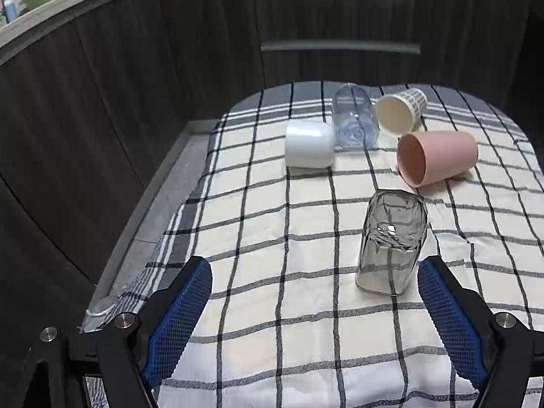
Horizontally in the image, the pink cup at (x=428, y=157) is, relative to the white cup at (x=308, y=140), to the right.
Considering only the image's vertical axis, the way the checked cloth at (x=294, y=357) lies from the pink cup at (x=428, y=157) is down.
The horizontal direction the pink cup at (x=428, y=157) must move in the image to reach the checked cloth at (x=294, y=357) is left.
